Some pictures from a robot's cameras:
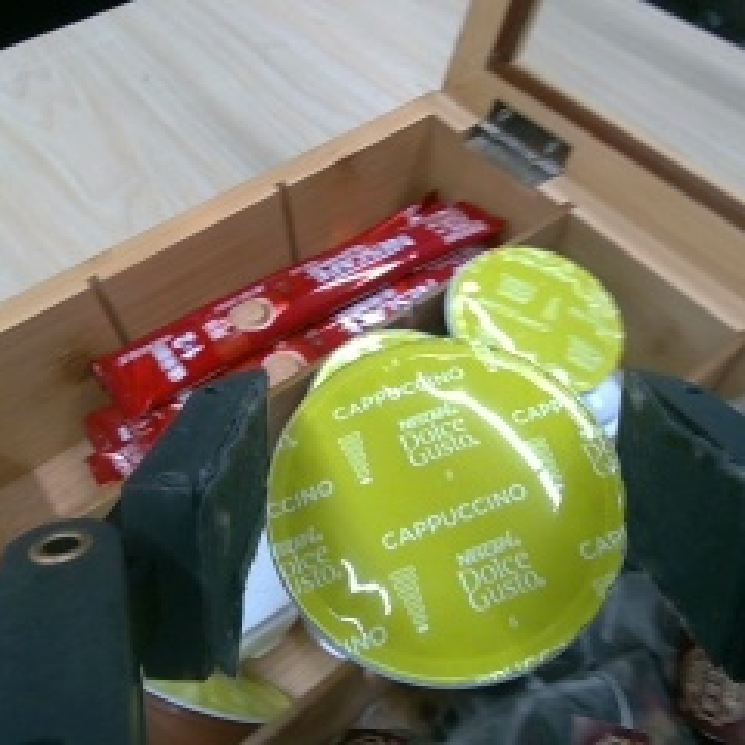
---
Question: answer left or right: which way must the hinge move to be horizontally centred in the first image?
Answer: left

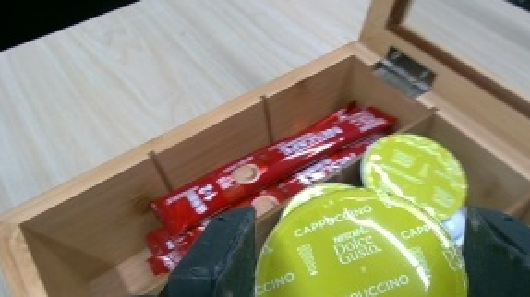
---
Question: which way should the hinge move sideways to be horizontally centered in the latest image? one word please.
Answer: left

